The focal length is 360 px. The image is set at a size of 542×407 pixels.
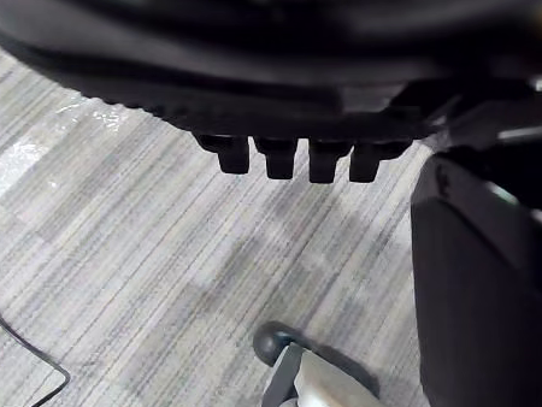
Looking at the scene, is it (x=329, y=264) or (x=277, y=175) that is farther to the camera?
(x=329, y=264)

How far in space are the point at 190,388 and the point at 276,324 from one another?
0.164 meters

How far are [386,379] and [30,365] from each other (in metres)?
0.553

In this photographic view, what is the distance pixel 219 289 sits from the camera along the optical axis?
61.9cm

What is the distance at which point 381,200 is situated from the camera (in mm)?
620

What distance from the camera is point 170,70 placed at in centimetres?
5.4

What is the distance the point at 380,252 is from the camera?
23.80 inches

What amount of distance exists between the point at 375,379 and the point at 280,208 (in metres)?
0.318

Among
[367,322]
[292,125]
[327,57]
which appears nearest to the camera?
[327,57]

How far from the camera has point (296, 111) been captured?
63 millimetres

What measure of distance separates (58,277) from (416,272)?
0.689 metres

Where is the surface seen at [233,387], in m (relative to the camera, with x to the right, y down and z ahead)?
(-0.058, 0.291, 0.588)

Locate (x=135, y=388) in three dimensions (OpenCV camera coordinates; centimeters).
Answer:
(-20.9, 29.0, 59.9)

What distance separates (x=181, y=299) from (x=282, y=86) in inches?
24.09

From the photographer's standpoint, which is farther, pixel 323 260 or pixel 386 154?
pixel 323 260

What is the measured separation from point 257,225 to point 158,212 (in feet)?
0.574

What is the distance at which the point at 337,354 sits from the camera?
0.581 meters

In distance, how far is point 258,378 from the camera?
1.914ft

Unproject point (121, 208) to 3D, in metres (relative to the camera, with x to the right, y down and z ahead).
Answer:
(-0.258, 0.009, 0.659)

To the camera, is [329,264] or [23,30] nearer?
[23,30]

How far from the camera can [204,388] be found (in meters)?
0.591

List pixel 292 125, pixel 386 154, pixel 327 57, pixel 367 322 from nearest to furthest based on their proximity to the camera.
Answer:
pixel 327 57
pixel 292 125
pixel 386 154
pixel 367 322

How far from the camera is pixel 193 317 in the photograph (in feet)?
2.014
